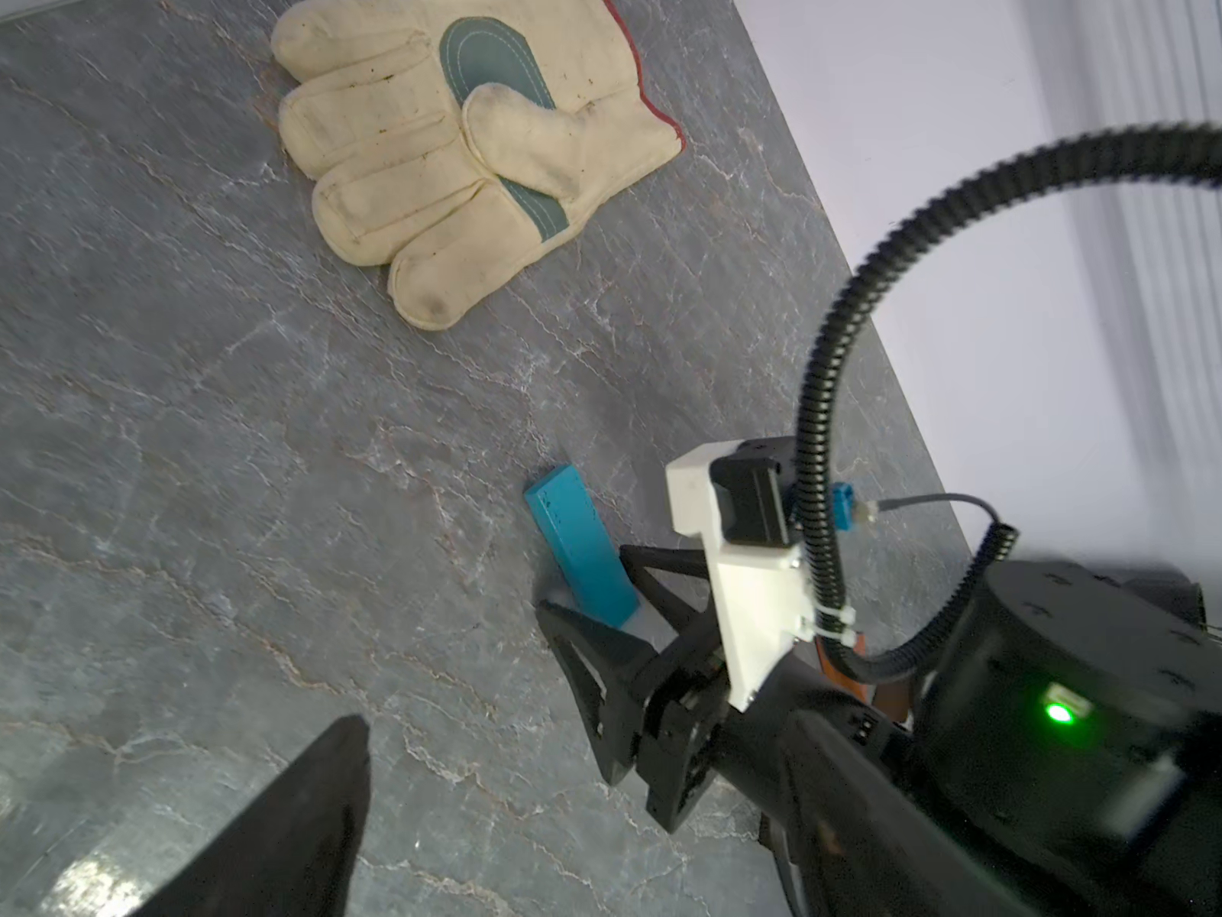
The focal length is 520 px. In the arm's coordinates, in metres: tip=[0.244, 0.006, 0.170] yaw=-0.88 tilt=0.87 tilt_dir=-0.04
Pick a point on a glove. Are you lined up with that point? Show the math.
Glove: at (470, 119)
Where the gripper would land, going straight down: (337, 622)
Error right in the image ≈ 0.041 m
Error up in the image ≈ 0.218 m
Image right, in the arm's axes = (cos(yaw), sin(yaw)) = (cos(-0.88), sin(-0.88)) = (0.637, -0.771)
Image up, in the arm's axes = (-sin(yaw), cos(yaw)) = (0.771, 0.637)
Move = error right × image right + error up × image up = 0.041 × (0.637, -0.771) + 0.218 × (0.771, 0.637) = (0.194, 0.107) m
Target = tip + move = (0.244, 0.006) + (0.194, 0.107) = (0.438, 0.113) m
Distance to move = √(0.194² + 0.107²) = 0.222 m
Lined up (within 0.02 m)? 0.222 ≥ 0.02, so no
